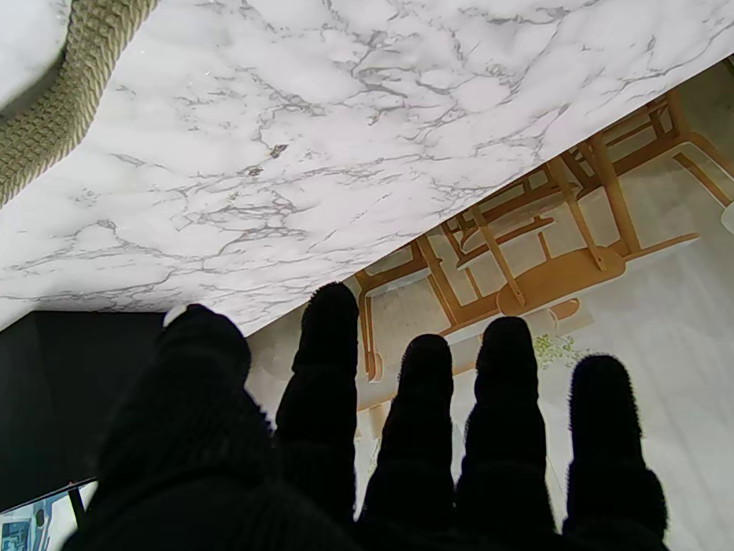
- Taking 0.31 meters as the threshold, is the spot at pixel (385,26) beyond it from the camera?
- nope
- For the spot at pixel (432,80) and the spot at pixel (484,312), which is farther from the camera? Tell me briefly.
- The spot at pixel (484,312) is the more distant one.
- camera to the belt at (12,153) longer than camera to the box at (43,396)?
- nope
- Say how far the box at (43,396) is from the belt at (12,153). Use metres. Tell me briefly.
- Close to 0.252 meters.
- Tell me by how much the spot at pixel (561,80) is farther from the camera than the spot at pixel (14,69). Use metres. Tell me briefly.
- My estimate is 0.130 meters.
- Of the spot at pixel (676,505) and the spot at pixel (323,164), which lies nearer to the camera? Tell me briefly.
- The spot at pixel (323,164) is in front.
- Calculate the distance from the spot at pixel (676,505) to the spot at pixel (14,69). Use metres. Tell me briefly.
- ~0.686 meters
